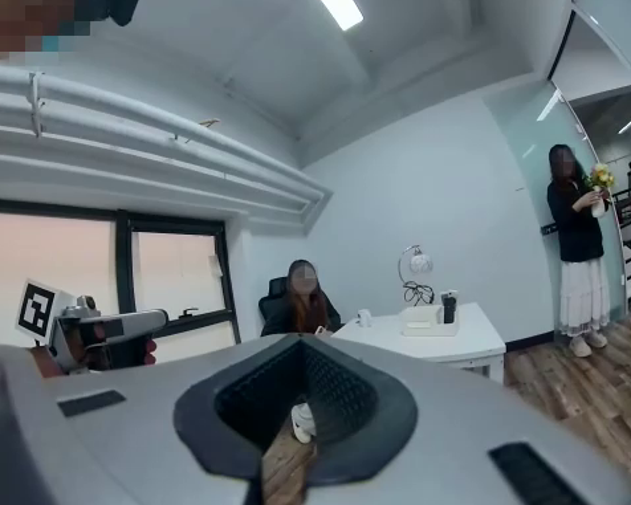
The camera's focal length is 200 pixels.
Q1. How far is the remote control @ (x=451, y=305) from me, looking through this camera? Answer in a sentence.
A1. The estimated depth of the remote control @ (x=451, y=305) from the camera is 0.77 meters.

Q2. Does the surface at (x=325, y=224) lie beyond 5.7 meters of the camera?
A2. no

Q3. From this vantage point, how far off is the surface at (x=366, y=251)? Answer in a sentence.
A3. The surface at (x=366, y=251) has a depth from the camera of 2.09 meters.

Q4. Looking at this photo, what's the depth of the surface at (x=297, y=113)? Answer in a sentence.
A4. The camera is separated from the surface at (x=297, y=113) by 2.44 meters.

Q5. How far is the surface at (x=297, y=113) located from the remote control @ (x=451, y=305)? Answer in a sentence.
A5. The distance of the surface at (x=297, y=113) from the remote control @ (x=451, y=305) is about 2.87 meters.

Q6. which one closer to camera, the surface at (x=231, y=235) or the surface at (x=294, y=293)? Answer in a sentence.
A6. Of the surface at (x=231, y=235) and the surface at (x=294, y=293), nearest the camera position is the surface at (x=294, y=293).

Q7. The surface at (x=268, y=363) is how far from the camera? Answer in a sentence.
A7. In camera coordinates, the surface at (x=268, y=363) has a depth of 0.08 meters.

